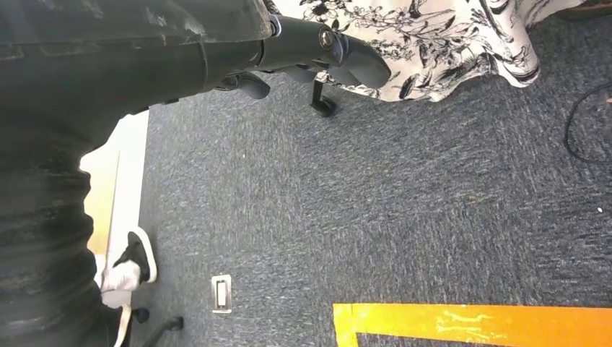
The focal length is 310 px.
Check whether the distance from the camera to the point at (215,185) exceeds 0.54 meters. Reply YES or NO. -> YES
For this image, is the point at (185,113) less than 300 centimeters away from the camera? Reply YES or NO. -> YES
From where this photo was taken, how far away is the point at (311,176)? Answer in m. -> 0.858 meters
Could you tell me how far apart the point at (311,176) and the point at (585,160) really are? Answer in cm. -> 56.6 centimeters
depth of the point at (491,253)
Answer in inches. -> 20.6 inches
